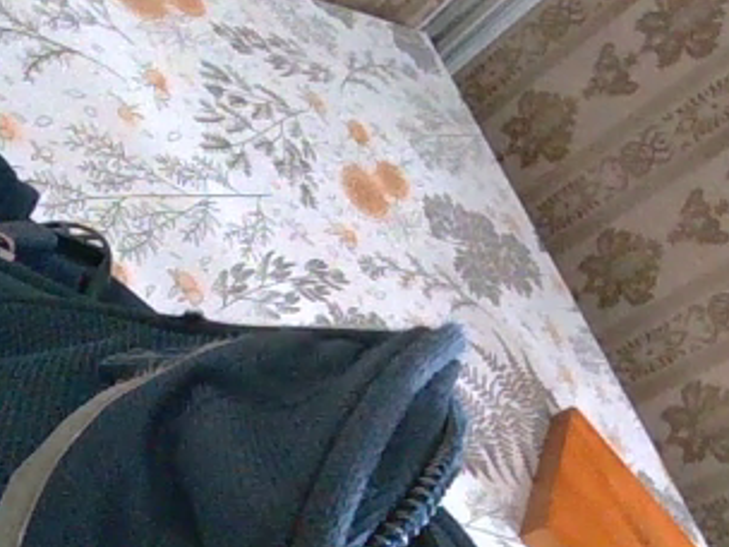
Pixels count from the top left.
the surface at (461, 34) → the surface at (375, 293) length	37.8 cm
the surface at (461, 34) z-depth	84.6 cm
the surface at (490, 109) camera depth	86.7 cm
the surface at (413, 373) camera depth	9.1 cm
